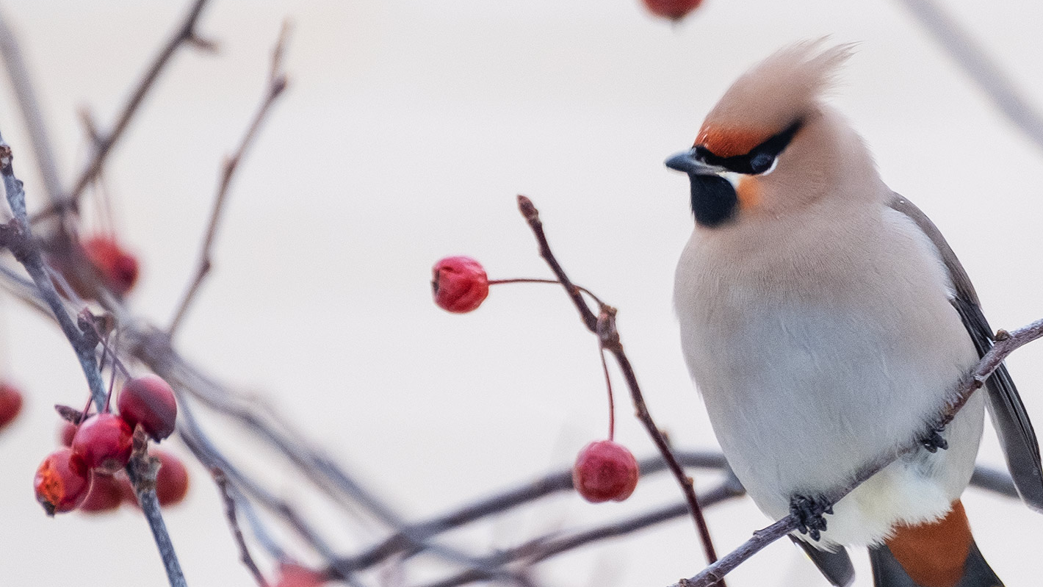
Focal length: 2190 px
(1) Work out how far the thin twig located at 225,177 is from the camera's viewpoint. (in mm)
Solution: roughly 562 millimetres
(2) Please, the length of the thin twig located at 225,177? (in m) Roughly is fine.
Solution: roughly 0.09 metres
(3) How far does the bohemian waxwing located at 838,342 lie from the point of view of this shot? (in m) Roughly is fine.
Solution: roughly 0.67 metres
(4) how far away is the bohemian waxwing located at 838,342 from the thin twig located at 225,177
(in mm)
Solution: roughly 199 millimetres
